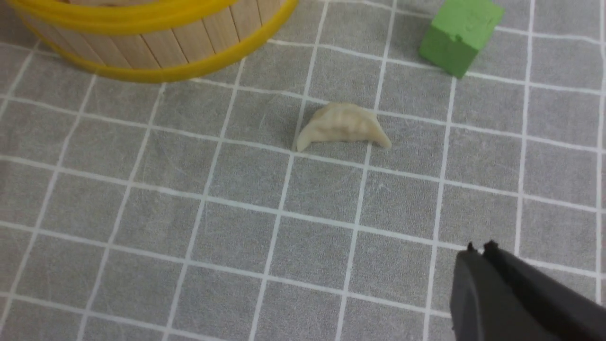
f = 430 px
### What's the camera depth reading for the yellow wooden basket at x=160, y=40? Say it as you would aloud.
Twenty-five centimetres

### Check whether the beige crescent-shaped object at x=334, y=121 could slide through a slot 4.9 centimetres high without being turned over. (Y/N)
Y

